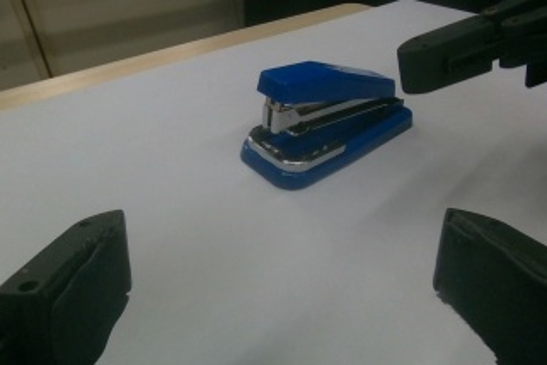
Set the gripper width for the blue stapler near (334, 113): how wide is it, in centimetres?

7.2cm.

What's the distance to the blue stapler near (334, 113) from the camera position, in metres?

0.245m.

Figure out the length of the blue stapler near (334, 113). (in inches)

4.3in.

